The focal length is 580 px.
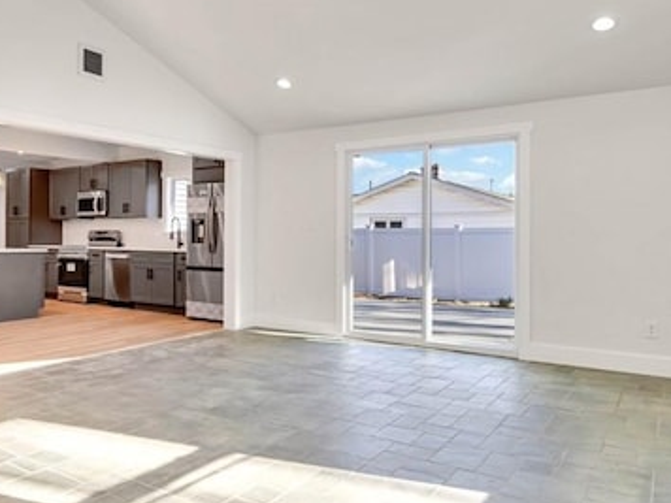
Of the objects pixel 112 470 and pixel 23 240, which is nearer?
pixel 112 470

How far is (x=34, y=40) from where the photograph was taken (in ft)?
14.5

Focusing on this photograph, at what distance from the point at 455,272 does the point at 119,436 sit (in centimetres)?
543

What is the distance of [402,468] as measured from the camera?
286cm

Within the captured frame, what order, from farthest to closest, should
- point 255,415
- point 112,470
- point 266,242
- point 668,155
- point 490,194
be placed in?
point 266,242
point 490,194
point 668,155
point 255,415
point 112,470

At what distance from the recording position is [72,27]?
4.73 meters

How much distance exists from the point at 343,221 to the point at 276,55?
197 cm

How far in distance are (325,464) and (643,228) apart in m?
3.56

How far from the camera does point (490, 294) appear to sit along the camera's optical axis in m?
7.81

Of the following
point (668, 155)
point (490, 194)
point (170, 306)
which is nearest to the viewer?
point (668, 155)

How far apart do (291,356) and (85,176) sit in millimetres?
6227

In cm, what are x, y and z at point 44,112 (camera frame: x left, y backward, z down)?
(236, -449, -113)

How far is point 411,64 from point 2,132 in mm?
6189

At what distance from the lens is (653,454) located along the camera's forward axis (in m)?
3.17

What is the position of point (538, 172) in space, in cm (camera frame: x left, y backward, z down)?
(-179, -546, -71)

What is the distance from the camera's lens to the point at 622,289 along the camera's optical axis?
16.8 ft

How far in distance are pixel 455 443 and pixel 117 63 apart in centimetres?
432

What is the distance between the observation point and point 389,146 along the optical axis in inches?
245

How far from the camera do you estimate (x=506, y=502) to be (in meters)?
2.53

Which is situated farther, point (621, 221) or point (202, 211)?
point (202, 211)

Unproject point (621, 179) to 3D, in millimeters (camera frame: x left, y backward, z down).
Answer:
(-2335, -5120, -595)

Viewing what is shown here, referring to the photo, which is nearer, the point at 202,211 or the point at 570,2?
the point at 570,2

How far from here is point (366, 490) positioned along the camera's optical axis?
2582 millimetres
